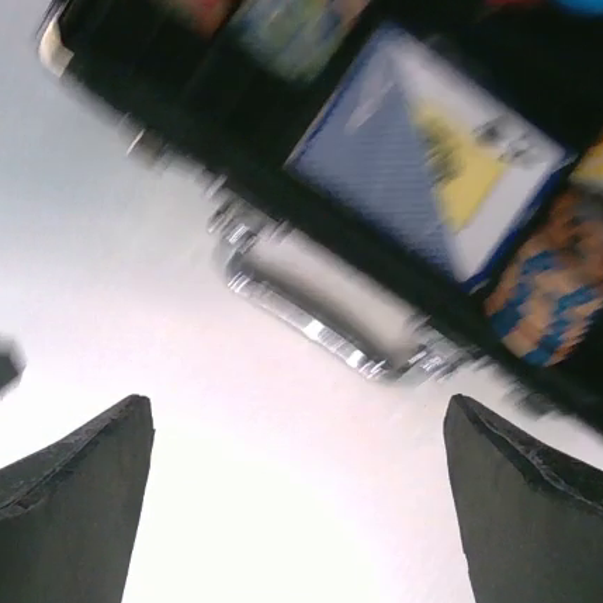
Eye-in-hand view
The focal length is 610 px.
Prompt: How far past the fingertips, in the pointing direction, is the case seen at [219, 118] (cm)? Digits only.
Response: 13.2

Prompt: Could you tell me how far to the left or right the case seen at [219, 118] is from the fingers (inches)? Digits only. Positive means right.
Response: -1.2

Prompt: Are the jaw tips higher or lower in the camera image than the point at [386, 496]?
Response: higher

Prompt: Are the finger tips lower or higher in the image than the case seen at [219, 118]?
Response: lower

